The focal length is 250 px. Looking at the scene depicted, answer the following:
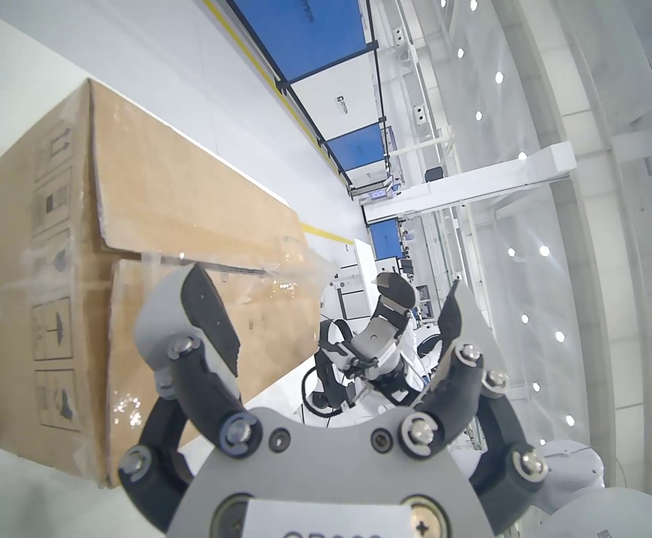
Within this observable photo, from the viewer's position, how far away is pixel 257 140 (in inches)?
80.55

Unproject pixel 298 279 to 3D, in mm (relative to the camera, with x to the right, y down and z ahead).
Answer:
(-48, 15, 350)

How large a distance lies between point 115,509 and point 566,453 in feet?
2.295

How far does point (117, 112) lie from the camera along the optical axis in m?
0.147

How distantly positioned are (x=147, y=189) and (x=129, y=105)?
60 millimetres

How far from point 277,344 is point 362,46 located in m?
3.260

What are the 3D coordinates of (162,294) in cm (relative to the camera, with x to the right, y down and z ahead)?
(-5.9, 0.9, 8.2)

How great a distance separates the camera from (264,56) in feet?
8.102

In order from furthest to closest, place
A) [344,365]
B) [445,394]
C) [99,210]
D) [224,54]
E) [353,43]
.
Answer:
[353,43] > [224,54] > [344,365] > [99,210] > [445,394]

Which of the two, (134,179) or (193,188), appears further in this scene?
(193,188)

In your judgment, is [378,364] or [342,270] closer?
[378,364]

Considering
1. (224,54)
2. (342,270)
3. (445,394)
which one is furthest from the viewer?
(342,270)

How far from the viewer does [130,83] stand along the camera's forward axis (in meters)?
0.978

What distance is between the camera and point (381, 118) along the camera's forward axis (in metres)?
3.738

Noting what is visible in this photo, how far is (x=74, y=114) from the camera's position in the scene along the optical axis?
0.412 ft

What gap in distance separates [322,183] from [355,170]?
6.456 ft

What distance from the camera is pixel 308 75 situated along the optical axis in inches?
105.97

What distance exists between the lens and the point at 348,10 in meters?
2.026

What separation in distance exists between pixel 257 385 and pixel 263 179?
2043 millimetres

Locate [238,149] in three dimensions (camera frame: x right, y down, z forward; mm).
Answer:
(-679, -868, 1730)

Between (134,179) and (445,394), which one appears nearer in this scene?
(445,394)

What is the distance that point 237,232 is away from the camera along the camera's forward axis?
24.8 cm

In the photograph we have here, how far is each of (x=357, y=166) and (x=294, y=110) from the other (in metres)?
2.359
